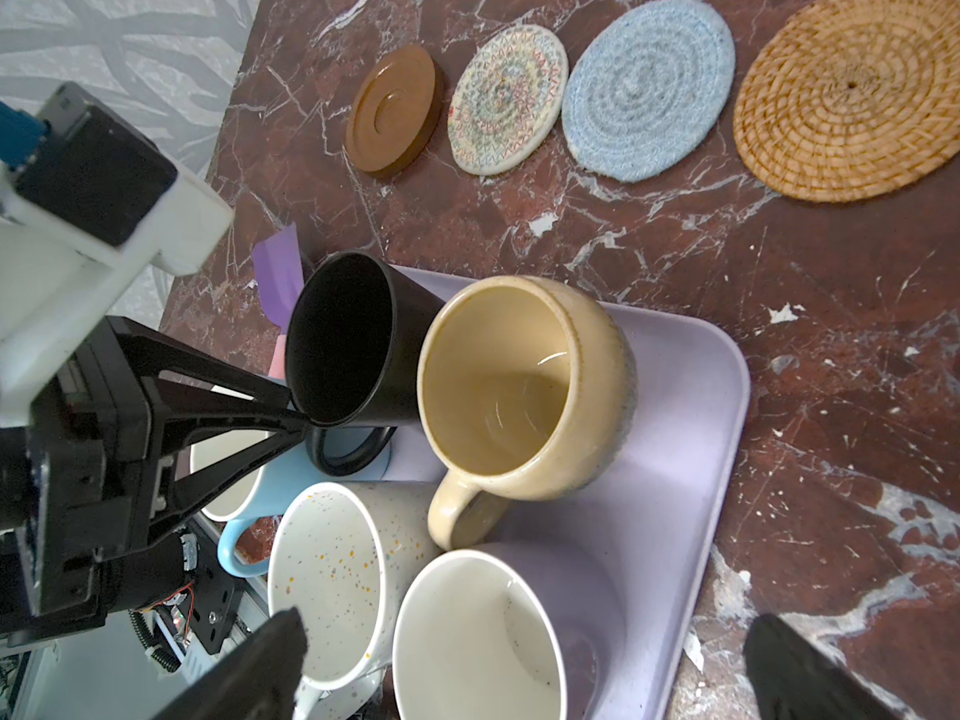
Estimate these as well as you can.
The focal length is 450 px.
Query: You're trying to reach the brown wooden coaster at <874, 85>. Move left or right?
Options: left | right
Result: right
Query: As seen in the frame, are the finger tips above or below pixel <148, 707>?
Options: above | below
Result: above
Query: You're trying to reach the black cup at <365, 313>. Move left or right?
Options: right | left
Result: left
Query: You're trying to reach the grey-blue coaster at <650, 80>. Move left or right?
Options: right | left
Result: right
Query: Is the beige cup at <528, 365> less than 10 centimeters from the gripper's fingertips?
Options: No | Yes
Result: No
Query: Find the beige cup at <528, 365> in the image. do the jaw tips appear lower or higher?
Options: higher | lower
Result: lower
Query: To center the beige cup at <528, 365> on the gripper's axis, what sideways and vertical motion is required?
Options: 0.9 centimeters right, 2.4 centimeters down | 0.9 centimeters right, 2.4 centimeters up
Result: 0.9 centimeters right, 2.4 centimeters down
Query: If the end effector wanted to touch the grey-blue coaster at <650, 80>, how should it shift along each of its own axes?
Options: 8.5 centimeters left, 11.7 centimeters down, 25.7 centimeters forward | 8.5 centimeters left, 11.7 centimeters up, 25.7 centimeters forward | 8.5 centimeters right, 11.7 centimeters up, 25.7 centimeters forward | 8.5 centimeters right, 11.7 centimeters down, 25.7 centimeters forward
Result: 8.5 centimeters right, 11.7 centimeters up, 25.7 centimeters forward
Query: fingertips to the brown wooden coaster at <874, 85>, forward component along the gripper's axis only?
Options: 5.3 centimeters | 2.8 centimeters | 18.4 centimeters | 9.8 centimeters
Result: 18.4 centimeters
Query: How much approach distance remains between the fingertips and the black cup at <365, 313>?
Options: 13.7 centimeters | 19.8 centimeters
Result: 19.8 centimeters
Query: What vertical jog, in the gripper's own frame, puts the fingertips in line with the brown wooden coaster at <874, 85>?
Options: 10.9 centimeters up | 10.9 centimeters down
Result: 10.9 centimeters up
